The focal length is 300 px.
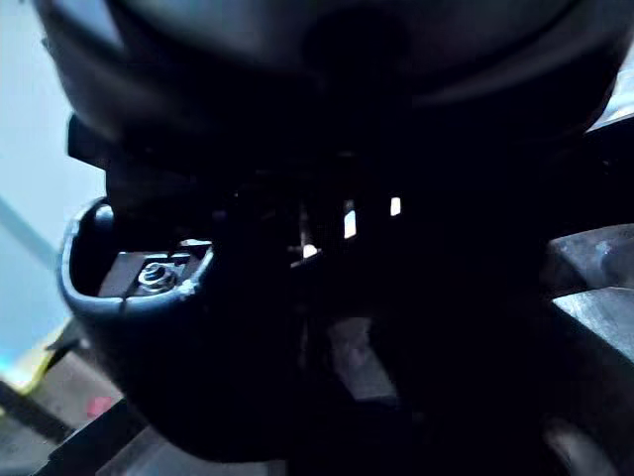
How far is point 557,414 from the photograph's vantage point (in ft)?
0.231

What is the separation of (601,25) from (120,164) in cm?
9.3

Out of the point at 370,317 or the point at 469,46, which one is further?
the point at 370,317

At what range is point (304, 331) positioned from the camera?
0.077 metres

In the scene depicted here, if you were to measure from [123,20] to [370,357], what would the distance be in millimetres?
85

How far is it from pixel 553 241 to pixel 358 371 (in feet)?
0.263

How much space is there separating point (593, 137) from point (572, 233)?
0.033 meters

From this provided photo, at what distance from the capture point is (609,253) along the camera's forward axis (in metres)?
0.099

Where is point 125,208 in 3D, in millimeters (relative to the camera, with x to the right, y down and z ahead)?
(-45, -8, 69)

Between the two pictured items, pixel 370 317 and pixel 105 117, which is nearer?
pixel 105 117

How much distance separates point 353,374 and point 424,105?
2.61 inches

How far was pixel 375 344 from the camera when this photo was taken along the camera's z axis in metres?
0.083

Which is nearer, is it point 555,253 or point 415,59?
point 415,59

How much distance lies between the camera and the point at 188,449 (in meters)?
0.071

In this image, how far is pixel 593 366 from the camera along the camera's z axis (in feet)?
0.245

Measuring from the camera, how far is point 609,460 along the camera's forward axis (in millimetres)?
66

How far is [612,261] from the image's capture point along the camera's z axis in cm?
9.8

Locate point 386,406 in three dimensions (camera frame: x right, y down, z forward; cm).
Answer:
(1.6, 4.2, 7.8)

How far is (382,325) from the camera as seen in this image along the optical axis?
0.279 ft

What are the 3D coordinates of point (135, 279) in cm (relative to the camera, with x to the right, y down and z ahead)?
(-3.8, 0.7, 6.1)

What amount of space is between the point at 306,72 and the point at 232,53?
0.012m
